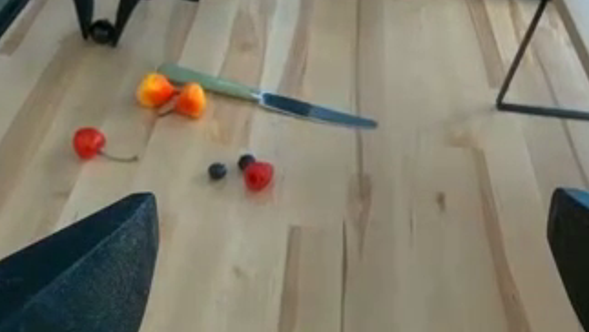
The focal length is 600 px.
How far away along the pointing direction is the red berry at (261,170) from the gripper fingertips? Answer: Roughly 13.9 inches ahead of the tips.
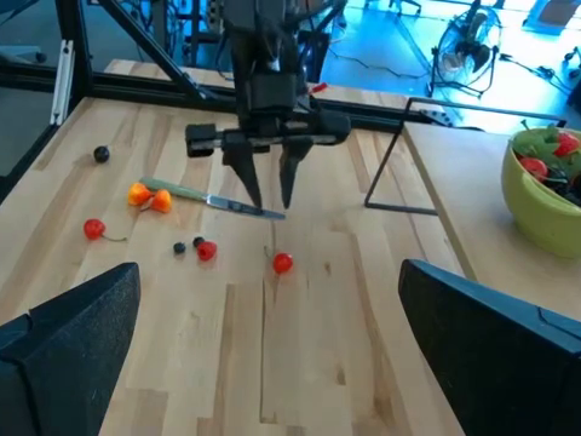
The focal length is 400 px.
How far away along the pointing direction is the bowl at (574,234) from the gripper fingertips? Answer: Roughly 7.1 inches ahead of the tips.
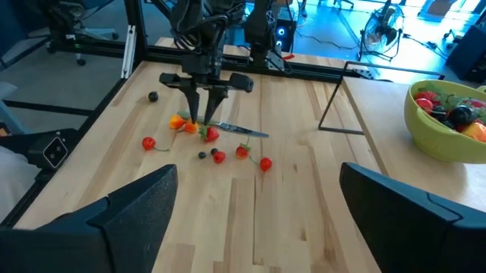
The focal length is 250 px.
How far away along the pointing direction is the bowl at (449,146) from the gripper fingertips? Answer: Roughly 7.1 inches ahead of the tips.
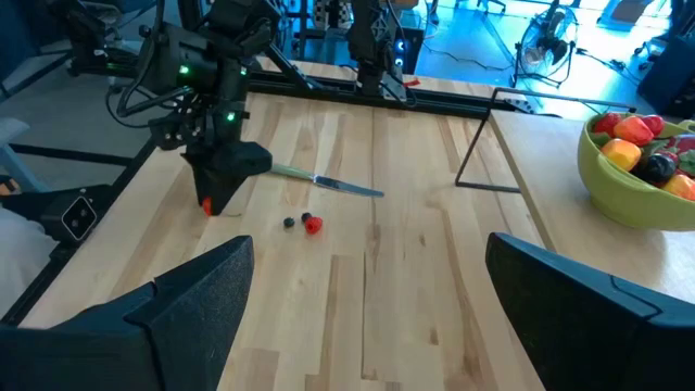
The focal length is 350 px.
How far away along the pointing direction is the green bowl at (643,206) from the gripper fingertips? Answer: Roughly 7.1 inches ahead of the tips.
